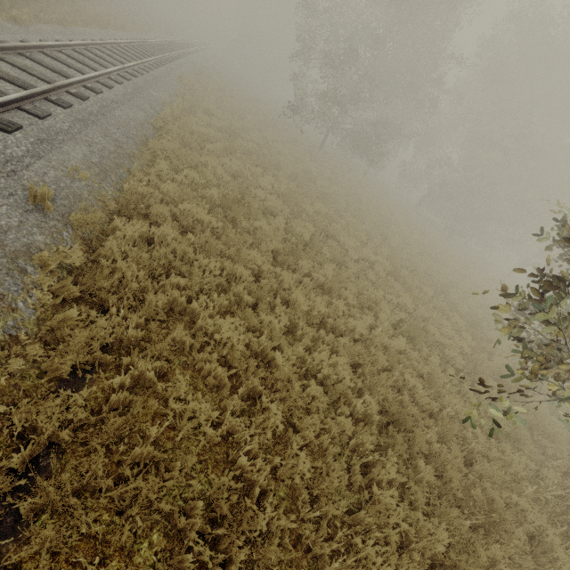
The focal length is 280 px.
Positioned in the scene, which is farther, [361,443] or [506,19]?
[506,19]

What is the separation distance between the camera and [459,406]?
6762 millimetres

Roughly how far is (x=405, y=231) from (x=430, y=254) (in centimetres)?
251

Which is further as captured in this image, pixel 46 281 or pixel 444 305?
pixel 444 305

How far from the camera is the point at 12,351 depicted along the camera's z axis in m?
3.23

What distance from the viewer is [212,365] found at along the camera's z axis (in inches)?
173

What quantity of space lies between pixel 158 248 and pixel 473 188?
31.1 metres

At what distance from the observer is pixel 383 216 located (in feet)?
68.3

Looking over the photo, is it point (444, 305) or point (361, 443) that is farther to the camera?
point (444, 305)

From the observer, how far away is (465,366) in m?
8.68

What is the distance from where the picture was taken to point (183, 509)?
3152 millimetres

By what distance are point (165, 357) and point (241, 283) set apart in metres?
2.63

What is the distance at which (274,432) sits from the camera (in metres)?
4.44

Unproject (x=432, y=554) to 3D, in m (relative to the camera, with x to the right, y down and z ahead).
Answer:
(2.08, 3.81, 4.03)

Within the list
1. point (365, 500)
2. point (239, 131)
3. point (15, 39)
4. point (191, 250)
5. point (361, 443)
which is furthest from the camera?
point (239, 131)

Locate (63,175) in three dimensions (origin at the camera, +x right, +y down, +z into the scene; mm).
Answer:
(-4250, -2095, 5473)

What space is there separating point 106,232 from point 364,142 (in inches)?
1002

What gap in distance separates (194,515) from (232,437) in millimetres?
923

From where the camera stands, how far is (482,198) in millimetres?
28031

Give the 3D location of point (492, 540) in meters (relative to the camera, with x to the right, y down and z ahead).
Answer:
(3.37, 4.13, 4.61)

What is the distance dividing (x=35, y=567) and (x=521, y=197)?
1362 inches

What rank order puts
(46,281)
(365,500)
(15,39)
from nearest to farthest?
(46,281)
(365,500)
(15,39)

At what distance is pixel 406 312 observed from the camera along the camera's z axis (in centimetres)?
1041
